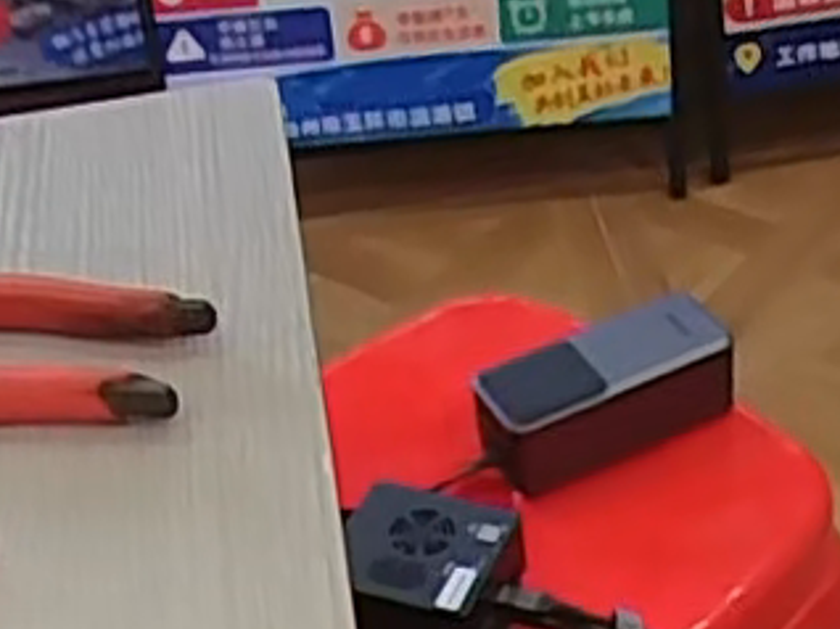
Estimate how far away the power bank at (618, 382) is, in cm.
76.3
